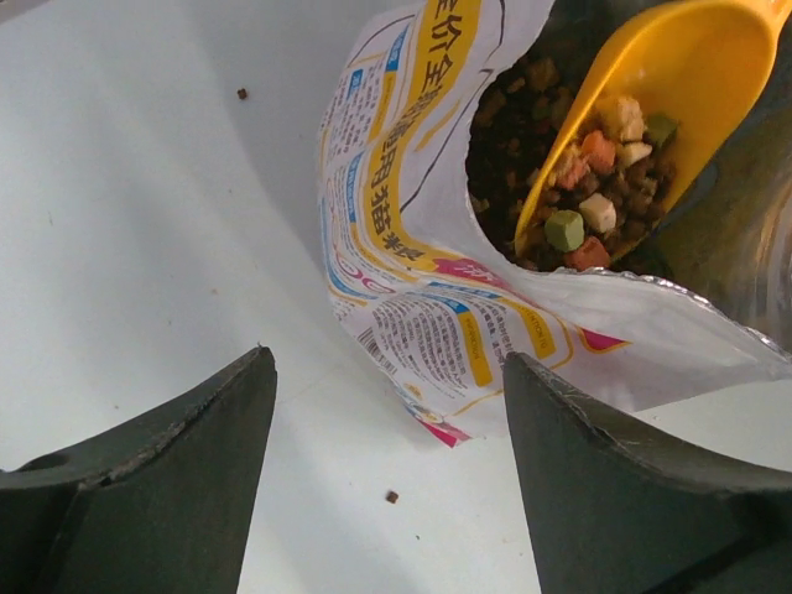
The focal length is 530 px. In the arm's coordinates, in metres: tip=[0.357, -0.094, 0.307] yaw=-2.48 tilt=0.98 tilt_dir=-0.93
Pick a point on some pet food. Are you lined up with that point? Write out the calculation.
Pet food: pixel (507, 149)
Where the gripper would land if lowered vertically: (381, 355)
Offset right in the picture: about 0.083 m
Offset up in the picture: about 0.134 m
Picture right, in the arm's axes = (cos(yaw), sin(yaw)) = (cos(-2.48), sin(-2.48)) = (-0.789, -0.614)
Picture up, in the arm's axes = (-sin(yaw), cos(yaw)) = (0.614, -0.789)
Move = offset right * picture right + offset up * picture up = 0.083 * (-0.789, -0.614) + 0.134 * (0.614, -0.789) = (0.017, -0.157) m
Goal = tip + move = (0.357, -0.094) + (0.017, -0.157) = (0.374, -0.251) m
Length of the move = sqrt(0.017^2 + (-0.157)^2) = 0.158 m
Lined up (within 0.02 m)? 0.158 >= 0.02, so no
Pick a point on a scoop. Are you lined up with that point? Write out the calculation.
Scoop: pixel (705, 62)
Where the gripper would land if lowered vertically: (381, 355)
Offset right in the picture: about 0.128 m
Offset up in the picture: about 0.116 m
Picture right, in the arm's axes = (cos(yaw), sin(yaw)) = (cos(-2.48), sin(-2.48)) = (-0.789, -0.614)
Picture up, in the arm's axes = (-sin(yaw), cos(yaw)) = (0.614, -0.789)
Move = offset right * picture right + offset up * picture up = 0.128 * (-0.789, -0.614) + 0.116 * (0.614, -0.789) = (-0.030, -0.170) m
Goal = tip + move = (0.357, -0.094) + (-0.030, -0.170) = (0.327, -0.264) m
Length of the move = sqrt((-0.030)^2 + (-0.170)^2) = 0.173 m
Lined up (within 0.02 m)? 0.173 >= 0.02, so no
